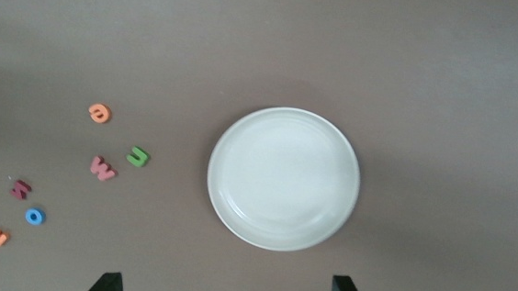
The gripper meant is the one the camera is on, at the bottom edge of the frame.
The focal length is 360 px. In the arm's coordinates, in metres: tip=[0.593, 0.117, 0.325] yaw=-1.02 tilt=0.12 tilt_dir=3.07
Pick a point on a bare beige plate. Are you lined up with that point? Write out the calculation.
Bare beige plate: pixel (285, 179)
Going straight down, the gripper lands at: (260, 147)
Error right in the image ≈ 0.033 m
Error up in the image ≈ -0.045 m
Image right, in the arm's axes = (cos(yaw), sin(yaw)) = (cos(-1.02), sin(-1.02)) = (0.523, -0.852)
Image up, in the arm's axes = (-sin(yaw), cos(yaw)) = (0.852, 0.523)
Move = error right · image right + error up · image up = 0.033 · (0.523, -0.852) + (-0.045) · (0.852, 0.523) = (-0.021, -0.052) m
New position = tip + move = (0.593, 0.117) + (-0.021, -0.052) = (0.572, 0.065) m
Length of the move = √((-0.021)² + (-0.052)²) = 0.056 m
Lined up (within 0.02 m)? 0.056 ≥ 0.02, so no
